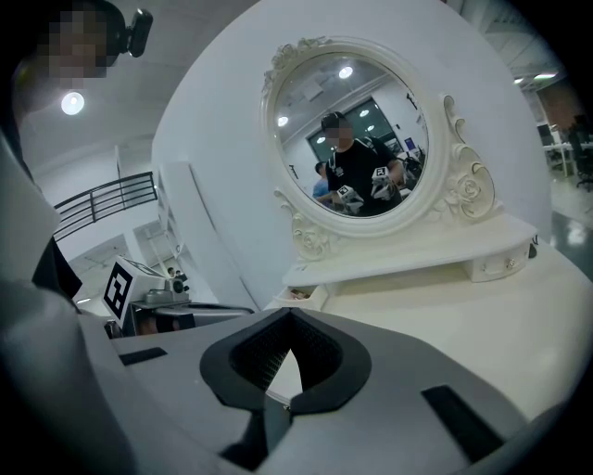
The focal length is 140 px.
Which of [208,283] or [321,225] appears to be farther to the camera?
[208,283]

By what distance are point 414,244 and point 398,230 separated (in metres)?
0.06

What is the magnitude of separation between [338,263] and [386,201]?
245 millimetres

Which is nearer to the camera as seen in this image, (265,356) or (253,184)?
(265,356)

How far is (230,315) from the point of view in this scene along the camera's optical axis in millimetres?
127

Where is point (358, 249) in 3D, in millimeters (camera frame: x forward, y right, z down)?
(430, 203, 35)

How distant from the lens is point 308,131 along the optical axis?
1.326ft

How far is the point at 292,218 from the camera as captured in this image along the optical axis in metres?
0.53

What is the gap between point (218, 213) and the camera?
0.90 m

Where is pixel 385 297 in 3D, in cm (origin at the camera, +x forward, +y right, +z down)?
(32.4, 24.4, 15.9)

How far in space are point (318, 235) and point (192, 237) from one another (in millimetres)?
908

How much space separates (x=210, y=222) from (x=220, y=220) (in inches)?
6.42

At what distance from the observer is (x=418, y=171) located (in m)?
0.28

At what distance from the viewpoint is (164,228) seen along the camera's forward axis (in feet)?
4.01

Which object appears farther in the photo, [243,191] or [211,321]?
[243,191]

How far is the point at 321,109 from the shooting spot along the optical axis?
35.1 centimetres

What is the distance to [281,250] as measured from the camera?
2.208 feet
